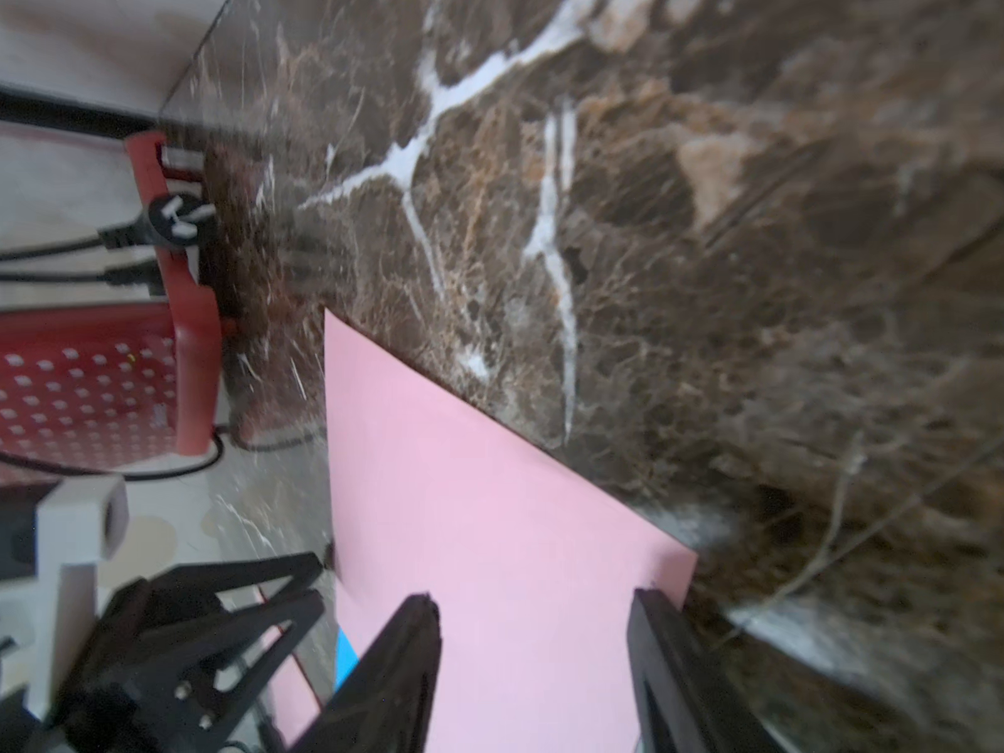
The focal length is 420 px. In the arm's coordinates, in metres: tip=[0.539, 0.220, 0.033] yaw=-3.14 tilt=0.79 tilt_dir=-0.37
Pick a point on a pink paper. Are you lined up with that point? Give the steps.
Pink paper: pixel (464, 519)
Spot straight below the gripper: (588, 573)
Offset right in the picture ≈ -0.052 m
Offset up in the picture ≈ -0.005 m (measured in the arm's xy plane; from this camera angle, the point appears above the landing spot)
Picture right, in the arm's axes = (cos(yaw), sin(yaw)) = (cos(-3.14), sin(-3.14)) = (-1.000, -0.002)
Picture up, in the arm's axes = (-sin(yaw), cos(yaw)) = (0.002, -1.000)
Move = offset right × picture right + offset up × picture up = -0.052 × (-1.000, -0.002) + (-0.005) × (0.002, -1.000) = (0.052, 0.005) m
Target = tip + move = (0.539, 0.220) + (0.052, 0.005) = (0.591, 0.225) m
Distance to move = √(0.052² + 0.005²) = 0.052 m
Lined up (within 0.02 m)? 0.052 ≥ 0.02, so no
